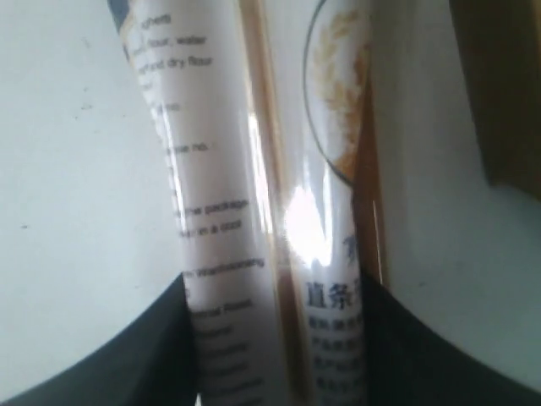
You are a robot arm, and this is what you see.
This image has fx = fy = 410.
(1) Given 8.2 centimeters, is the spot at <177, 391> nearer the camera than that?
Solution: yes
(2) What's the camera's distance to the spot at <31, 168>? Use centimetres.
Solution: 13.8
(3) Could you estimate how far the spot at <451, 210> is from the camera? Use centimetres.
Solution: 13.3
(4) Checking: how far is the spot at <411, 19> from my camera right now? Use centimetres.
Solution: 13.0
(5) Tell me how far it is between the spot at <57, 217> and the spot at <383, 100>. Use centimetres.
Solution: 11.3
(6) Estimate the real-world distance between the spot at <451, 210> and the spot at <411, 19>. Use centimetres.
Solution: 6.1
